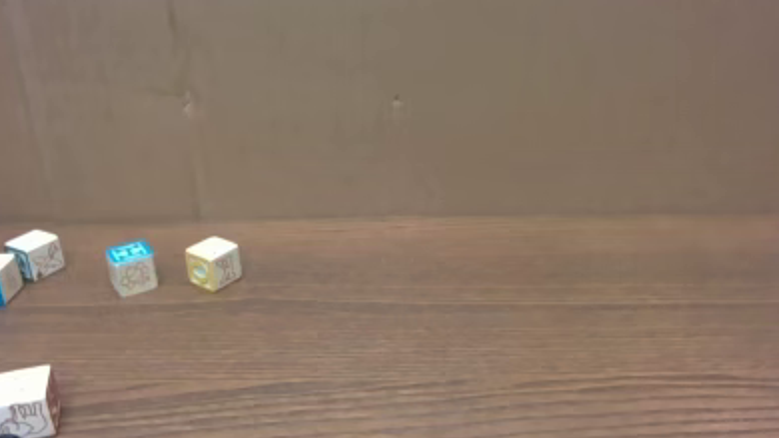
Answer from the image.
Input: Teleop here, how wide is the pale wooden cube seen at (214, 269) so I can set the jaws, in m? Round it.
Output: 0.04 metres
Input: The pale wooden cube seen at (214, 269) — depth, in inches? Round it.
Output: 20 inches
